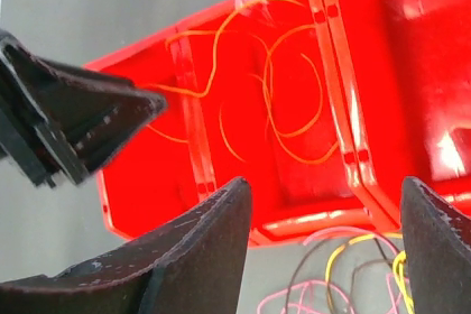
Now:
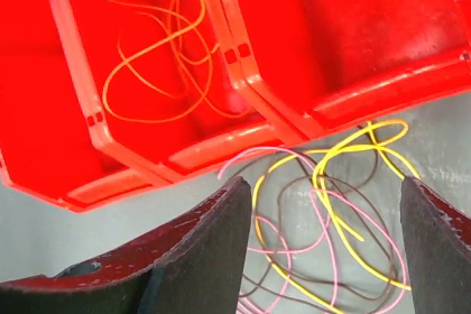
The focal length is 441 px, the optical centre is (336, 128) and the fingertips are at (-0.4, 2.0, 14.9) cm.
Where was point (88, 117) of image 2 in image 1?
[199, 184]
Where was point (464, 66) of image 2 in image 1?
out of view
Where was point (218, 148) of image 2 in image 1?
[310, 223]
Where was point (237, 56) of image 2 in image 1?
[355, 159]
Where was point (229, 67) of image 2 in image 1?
[347, 166]
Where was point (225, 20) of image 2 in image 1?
[349, 127]
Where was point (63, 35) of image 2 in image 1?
[186, 107]
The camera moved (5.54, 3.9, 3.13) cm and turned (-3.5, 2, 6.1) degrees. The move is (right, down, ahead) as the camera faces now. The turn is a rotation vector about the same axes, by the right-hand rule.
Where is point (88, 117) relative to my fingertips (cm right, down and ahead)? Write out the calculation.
Same point in image 1: (199, 184)
Lens distortion: small
With the camera's turn undone = (199, 184) rotated by (3.5, -2, -6.1) degrees = (188, 172)
Parallax in x = 188 - 88 = 100 px
Pixels from centre = 188 - 336 = -148 px
Depth = (focal length × move right - pixels from centre × move ahead) / parallax = (441 × 5.54 - (-148) × 3.13) / 100 = (2443.14 - (-463.24)) / 100 = 2906.38 / 100 = 29.1 cm
Right of the camera ≈ -16.6 cm
Down from the camera ≈ -0.7 cm
From the fingertips = (right, down, depth) - fingertips = (-16.6, -0.7, 29.1) - (-0.4, 2.0, 14.9) = (-16.2, -2.7, 14.2) cm
Between the fingers? no
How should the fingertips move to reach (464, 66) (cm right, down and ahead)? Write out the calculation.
Same point in image 1: out of view, so can't triangulate
Estimated depth ≈ 22.0 cm
Right of the camera = (x - centre x) × depth / focal length = (464 - 336) × 22.0 / 441 = 6.4 cm
Down from the camera = (y - centre y) × depth / focal length = (66 - 128) × 22.0 / 441 = -3.1 cm
From the fingertips = (right, down, depth) - fingertips = (6.4, -3.1, 22.0) - (-0.4, 2.0, 14.9) = (6.8, -5.1, 7.1) cm
Between the fingers? no
